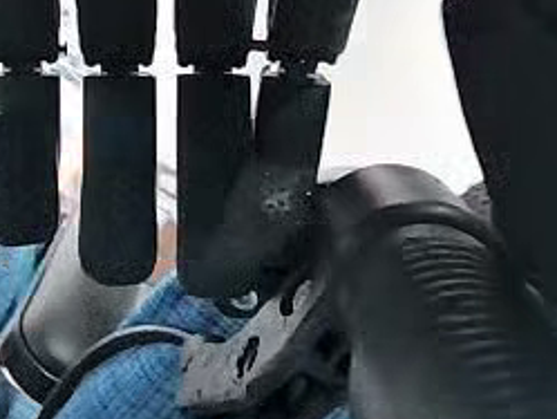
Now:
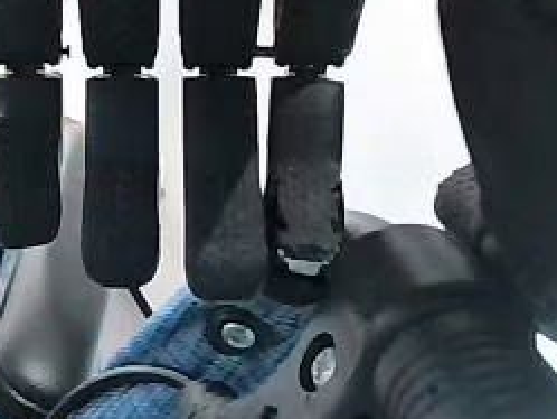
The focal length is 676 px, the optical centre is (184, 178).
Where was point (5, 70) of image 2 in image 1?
on the gripper
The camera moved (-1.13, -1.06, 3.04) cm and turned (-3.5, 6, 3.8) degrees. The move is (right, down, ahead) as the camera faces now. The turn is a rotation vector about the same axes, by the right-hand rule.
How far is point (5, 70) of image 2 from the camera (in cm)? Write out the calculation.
Same point in image 1: it moves with the camera, so can't triangulate
Estimated depth ≈ 12.7 cm
